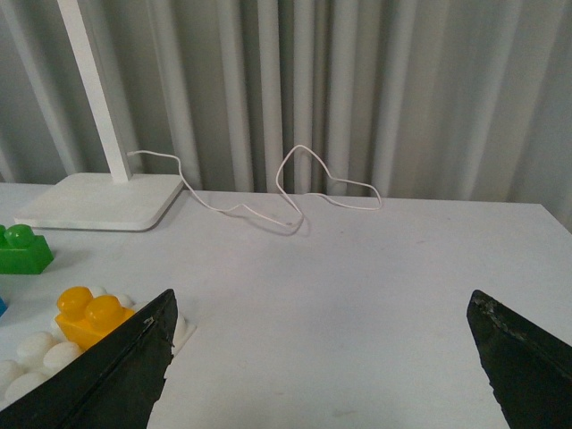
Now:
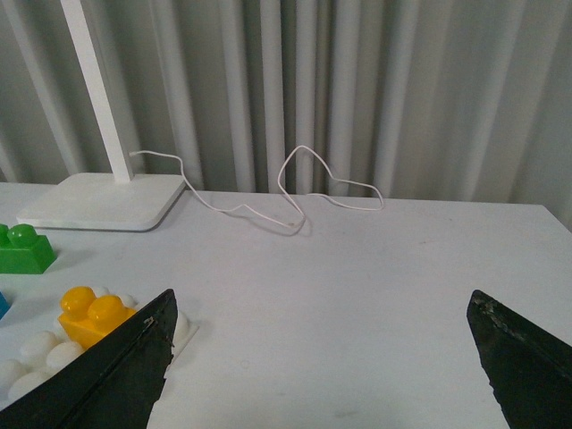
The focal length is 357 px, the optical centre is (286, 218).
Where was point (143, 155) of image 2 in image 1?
[141, 155]
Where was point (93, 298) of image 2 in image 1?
[90, 299]
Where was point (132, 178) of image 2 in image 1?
[130, 178]
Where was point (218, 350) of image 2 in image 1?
[216, 350]
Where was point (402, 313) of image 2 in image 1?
[400, 312]
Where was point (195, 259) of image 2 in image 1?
[193, 259]
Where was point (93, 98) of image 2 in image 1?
[90, 98]
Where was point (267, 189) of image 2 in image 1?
[265, 189]
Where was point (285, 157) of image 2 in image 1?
[283, 157]
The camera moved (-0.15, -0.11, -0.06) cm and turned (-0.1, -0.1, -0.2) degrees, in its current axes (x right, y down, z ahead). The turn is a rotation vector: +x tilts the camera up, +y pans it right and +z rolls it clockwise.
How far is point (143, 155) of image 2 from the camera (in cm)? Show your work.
In image 1: (141, 155)
Lens distortion: small
Corrected for the turn = (141, 155) rotated by (0.1, 0.1, 0.2) degrees = (142, 154)
Disparity in x = 142 - 143 = -1 px, too small to triangulate
Depth by eye: about 64.0 cm
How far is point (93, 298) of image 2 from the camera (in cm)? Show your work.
In image 1: (90, 299)
Lens distortion: small
Corrected for the turn = (90, 299) rotated by (0.1, 0.1, 0.2) degrees = (91, 298)
Disparity in x = 91 - 93 = -2 px, too small to triangulate
Depth by eye: about 29.4 cm
